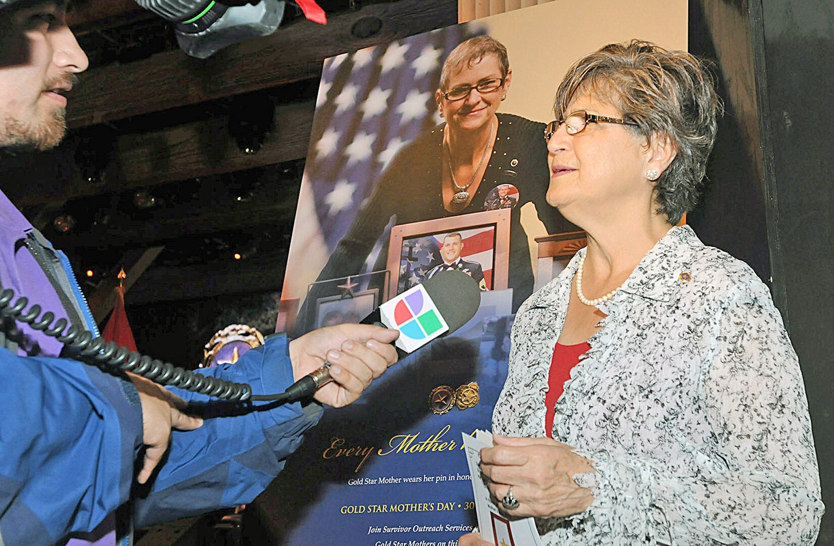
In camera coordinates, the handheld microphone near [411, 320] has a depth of 1.3 metres.
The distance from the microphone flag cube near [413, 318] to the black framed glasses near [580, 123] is 0.4 metres.
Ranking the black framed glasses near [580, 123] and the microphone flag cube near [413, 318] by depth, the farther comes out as the black framed glasses.
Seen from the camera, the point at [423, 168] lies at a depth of 1.9 metres.
